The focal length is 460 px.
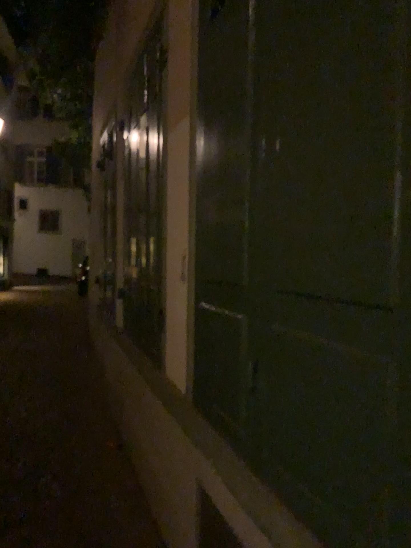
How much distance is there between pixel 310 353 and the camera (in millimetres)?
1142

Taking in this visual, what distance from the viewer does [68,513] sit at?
271 centimetres

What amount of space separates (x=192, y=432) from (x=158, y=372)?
0.77 metres

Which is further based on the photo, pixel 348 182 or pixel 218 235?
pixel 218 235

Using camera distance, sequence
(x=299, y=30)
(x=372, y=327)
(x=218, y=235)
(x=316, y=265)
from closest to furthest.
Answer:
(x=372, y=327), (x=316, y=265), (x=299, y=30), (x=218, y=235)

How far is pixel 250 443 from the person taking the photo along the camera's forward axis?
1.48 metres

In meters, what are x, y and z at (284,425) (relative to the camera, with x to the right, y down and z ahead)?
(0.22, 0.43, 1.25)

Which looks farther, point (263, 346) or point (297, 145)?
point (263, 346)

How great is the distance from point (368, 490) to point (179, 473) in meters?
1.49

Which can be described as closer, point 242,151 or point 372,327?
point 372,327

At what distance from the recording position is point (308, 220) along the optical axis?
3.76 feet

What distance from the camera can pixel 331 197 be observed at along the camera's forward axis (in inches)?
41.5

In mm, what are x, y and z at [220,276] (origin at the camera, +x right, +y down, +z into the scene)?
(60, 31, 1754)

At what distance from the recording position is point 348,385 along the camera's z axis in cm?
99

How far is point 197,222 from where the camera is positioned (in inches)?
79.7

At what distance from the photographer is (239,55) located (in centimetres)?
158

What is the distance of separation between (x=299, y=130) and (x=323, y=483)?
865mm

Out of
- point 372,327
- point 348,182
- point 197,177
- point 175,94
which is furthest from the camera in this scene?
point 175,94

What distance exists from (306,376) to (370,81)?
0.69 metres

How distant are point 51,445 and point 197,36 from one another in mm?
3153

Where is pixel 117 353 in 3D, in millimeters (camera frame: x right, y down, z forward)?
(-828, 812, 4406)

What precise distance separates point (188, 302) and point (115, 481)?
1.63m

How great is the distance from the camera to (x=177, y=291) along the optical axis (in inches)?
91.0
